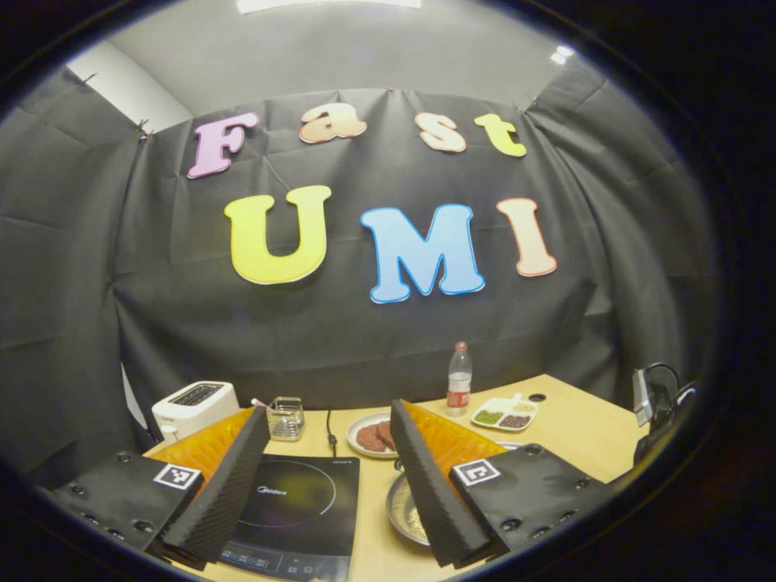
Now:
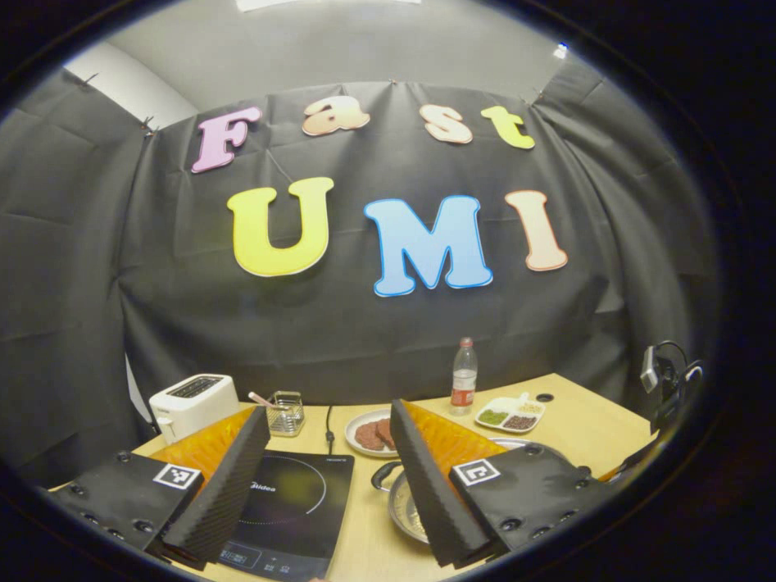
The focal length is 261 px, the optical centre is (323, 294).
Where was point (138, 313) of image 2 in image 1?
[133, 320]
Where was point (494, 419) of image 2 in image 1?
[490, 419]
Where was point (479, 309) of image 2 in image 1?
[472, 314]
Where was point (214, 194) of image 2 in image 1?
[210, 200]
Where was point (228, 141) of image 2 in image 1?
[224, 147]
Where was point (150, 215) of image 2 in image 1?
[145, 221]
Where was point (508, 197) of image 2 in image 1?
[500, 204]
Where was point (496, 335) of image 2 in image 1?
[489, 339]
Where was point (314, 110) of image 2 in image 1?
[311, 117]
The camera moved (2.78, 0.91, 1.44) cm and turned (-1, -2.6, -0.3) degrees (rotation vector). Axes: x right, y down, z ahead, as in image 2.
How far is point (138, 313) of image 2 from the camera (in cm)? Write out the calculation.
Match in image 1: (133, 320)
Lens distortion: too large to triangulate
Depth ~ 81.8 cm
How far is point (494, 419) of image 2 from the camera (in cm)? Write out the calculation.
Match in image 1: (490, 419)
Lens distortion: too large to triangulate
Depth ~ 46.2 cm
